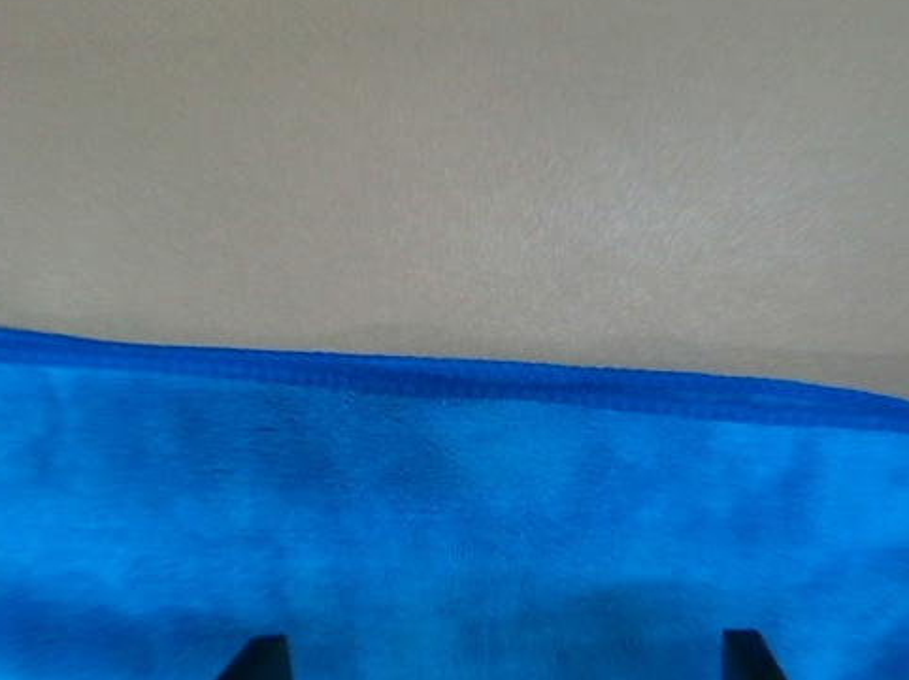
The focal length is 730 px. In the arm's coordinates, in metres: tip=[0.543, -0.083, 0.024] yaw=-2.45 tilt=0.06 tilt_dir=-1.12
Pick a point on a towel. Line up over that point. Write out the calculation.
Towel: at (502, 558)
Spot straight below the gripper: (511, 609)
Gap right in the picture ≈ -0.002 m
Gap up in the picture ≈ 0.013 m
Picture right, in the arm's axes = (cos(yaw), sin(yaw)) = (cos(-2.45), sin(-2.45)) = (-0.770, -0.638)
Picture up, in the arm's axes = (-sin(yaw), cos(yaw)) = (0.638, -0.770)
Move = gap right * picture right + gap up * picture up = -0.002 * (-0.770, -0.638) + 0.013 * (0.638, -0.770) = (0.010, -0.009) m
Goal = tip + move = (0.543, -0.083) + (0.010, -0.009) = (0.553, -0.092) m
Distance to move = sqrt(0.010^2 + (-0.009)^2) = 0.013 m
Lined up before moving (within 0.02 m)? 0.013 < 0.02, so yes
